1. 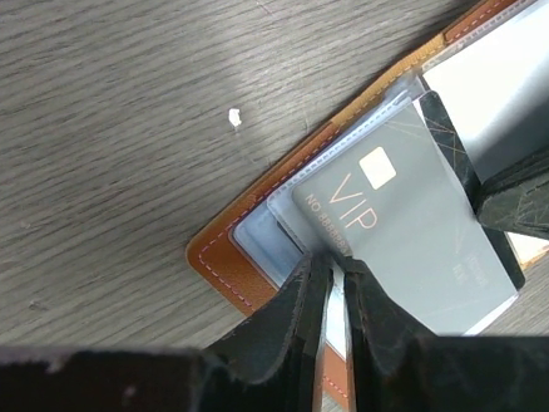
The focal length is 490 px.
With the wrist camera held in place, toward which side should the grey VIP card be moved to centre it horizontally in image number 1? left
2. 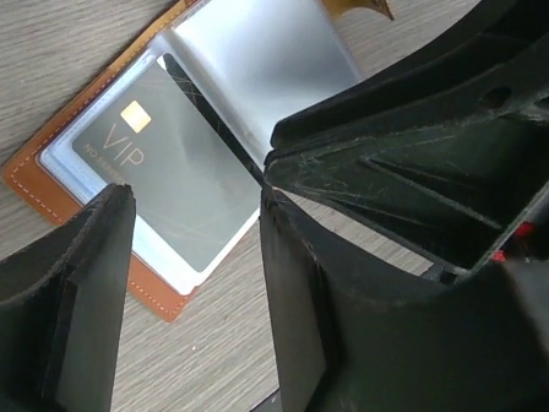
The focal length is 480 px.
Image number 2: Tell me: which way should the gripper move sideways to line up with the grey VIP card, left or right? left
